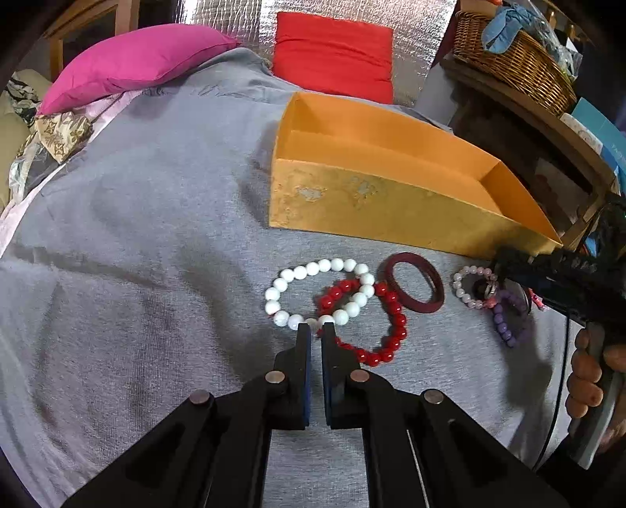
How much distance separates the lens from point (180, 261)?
6.12 inches

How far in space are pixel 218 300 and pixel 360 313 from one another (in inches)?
3.70

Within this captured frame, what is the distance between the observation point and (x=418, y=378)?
0.446 ft

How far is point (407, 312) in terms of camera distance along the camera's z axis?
0.533ft

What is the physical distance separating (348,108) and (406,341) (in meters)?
0.287

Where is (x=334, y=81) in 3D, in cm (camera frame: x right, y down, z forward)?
(6.3, -54.5, 54.2)

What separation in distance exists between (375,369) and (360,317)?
0.121ft

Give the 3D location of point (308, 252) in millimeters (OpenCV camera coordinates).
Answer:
(-4, -12, 181)

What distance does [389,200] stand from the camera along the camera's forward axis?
0.519 ft

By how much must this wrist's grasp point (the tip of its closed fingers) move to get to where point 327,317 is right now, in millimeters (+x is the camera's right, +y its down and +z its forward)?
(9, -4, 17)

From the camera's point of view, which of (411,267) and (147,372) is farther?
(411,267)

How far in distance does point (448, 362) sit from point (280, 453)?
5.01 inches

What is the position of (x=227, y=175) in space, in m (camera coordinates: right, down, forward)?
(-0.086, -0.094, 0.219)

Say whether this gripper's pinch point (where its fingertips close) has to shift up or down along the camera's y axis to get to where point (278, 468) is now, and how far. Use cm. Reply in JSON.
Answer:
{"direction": "down", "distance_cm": 7.3}

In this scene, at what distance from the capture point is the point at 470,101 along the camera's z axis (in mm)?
698

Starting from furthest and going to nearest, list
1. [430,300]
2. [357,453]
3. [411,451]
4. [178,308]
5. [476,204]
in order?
[476,204] > [430,300] > [178,308] > [357,453] > [411,451]

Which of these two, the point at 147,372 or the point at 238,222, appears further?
the point at 238,222

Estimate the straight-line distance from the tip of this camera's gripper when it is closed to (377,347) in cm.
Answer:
4.7

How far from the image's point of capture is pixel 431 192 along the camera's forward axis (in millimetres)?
152

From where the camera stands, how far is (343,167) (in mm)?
255

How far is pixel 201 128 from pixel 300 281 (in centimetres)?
28.0

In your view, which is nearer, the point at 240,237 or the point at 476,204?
the point at 240,237

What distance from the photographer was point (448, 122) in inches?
33.55

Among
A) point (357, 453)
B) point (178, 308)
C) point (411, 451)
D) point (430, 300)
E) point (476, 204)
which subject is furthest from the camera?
point (476, 204)

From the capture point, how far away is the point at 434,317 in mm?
163

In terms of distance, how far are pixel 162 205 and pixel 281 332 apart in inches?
6.26

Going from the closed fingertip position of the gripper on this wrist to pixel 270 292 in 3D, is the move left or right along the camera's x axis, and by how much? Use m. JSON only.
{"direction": "left", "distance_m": 0.027}
